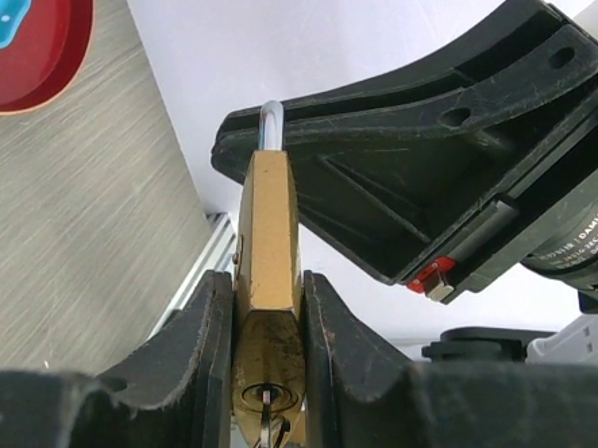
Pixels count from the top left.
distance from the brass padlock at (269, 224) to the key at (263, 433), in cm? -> The distance is about 5.0 cm.
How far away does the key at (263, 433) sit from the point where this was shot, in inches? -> That's 5.0 in.
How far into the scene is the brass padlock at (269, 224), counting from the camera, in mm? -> Roughly 129 mm.
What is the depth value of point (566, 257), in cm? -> Looks like 20.1 cm.
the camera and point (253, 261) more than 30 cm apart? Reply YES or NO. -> NO
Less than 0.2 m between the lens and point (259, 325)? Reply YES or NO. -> YES
